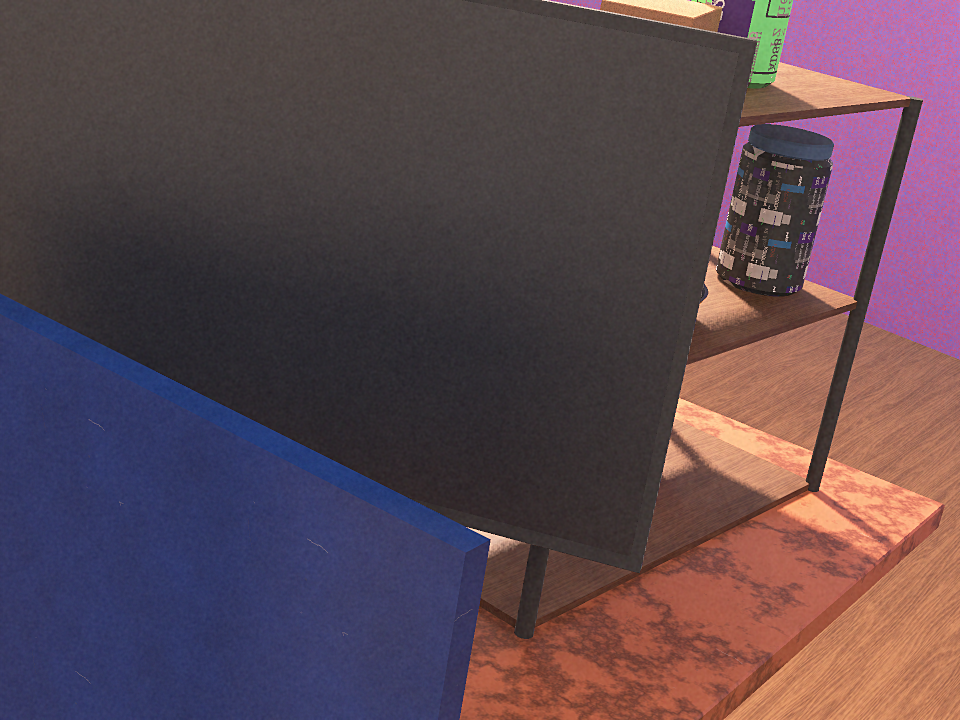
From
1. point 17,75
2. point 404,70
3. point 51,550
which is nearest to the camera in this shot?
point 51,550

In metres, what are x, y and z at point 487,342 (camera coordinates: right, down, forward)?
(0.005, -0.012, 0.973)

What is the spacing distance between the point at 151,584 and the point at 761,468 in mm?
824

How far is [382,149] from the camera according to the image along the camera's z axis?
94.8 centimetres

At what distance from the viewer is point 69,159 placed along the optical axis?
3.324 feet

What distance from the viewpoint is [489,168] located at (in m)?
0.932

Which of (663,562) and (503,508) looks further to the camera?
(663,562)

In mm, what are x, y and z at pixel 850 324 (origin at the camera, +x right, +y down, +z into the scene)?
(366, -35, 1395)

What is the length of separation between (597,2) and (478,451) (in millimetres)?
4306

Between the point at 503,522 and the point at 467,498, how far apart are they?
0.031m

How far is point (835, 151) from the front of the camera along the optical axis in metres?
4.503

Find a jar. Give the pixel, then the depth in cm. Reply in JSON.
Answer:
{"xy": [775, 210], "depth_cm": 132.2}

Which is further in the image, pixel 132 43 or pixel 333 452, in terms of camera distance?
pixel 333 452

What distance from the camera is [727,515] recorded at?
136.3 cm

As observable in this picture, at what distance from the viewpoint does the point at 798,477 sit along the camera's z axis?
1.470 meters

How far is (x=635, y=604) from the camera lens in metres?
1.198

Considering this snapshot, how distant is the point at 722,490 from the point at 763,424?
224.7 centimetres

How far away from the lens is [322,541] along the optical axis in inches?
28.22
